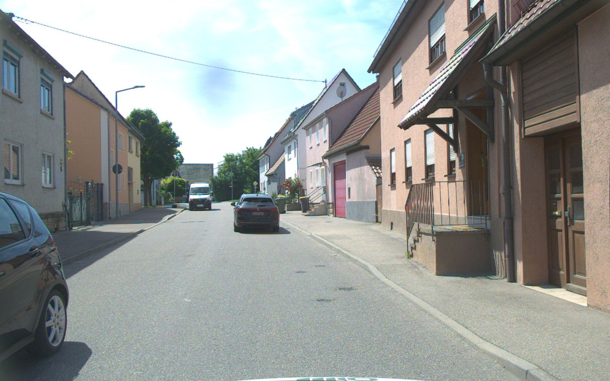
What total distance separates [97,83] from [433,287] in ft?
117

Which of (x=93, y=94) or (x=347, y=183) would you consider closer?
(x=347, y=183)

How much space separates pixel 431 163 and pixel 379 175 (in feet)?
31.1

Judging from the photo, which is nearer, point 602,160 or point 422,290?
point 602,160

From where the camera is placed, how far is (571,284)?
725 cm

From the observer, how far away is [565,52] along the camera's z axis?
6719 mm

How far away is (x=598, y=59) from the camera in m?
5.99

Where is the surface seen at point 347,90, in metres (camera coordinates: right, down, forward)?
(2.98, -7.47, 41.38)

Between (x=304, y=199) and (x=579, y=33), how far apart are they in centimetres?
2920

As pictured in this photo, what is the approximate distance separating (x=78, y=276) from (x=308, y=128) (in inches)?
1213

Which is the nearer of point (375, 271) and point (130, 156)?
point (375, 271)

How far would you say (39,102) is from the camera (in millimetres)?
19055

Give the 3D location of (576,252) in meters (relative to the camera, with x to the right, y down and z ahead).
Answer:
(3.74, 0.88, 7.19)

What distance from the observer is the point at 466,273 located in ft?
29.3

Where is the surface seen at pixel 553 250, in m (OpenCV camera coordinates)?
(3.70, 0.92, 7.79)

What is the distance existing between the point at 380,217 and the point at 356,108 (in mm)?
10573

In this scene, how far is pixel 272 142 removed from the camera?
5990 centimetres

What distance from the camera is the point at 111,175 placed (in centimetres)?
3054

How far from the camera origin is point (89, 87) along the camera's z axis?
37.3 meters

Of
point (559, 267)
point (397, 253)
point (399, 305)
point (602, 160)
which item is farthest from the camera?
point (397, 253)

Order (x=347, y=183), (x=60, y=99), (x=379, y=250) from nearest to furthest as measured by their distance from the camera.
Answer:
(x=379, y=250) → (x=60, y=99) → (x=347, y=183)

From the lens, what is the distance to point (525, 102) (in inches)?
309

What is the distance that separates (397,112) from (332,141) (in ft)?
43.9
